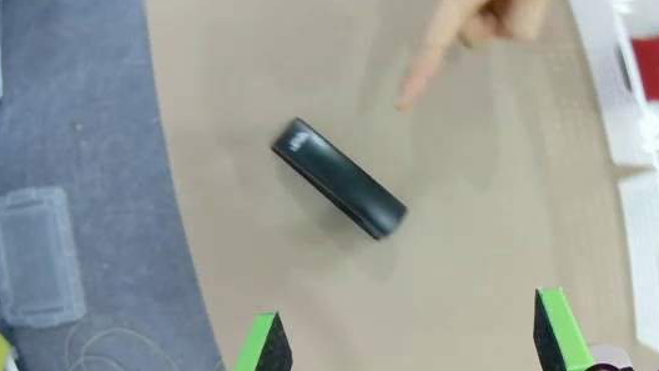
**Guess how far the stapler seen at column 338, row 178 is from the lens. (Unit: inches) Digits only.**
13.0

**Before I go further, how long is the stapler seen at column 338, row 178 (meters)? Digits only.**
0.114

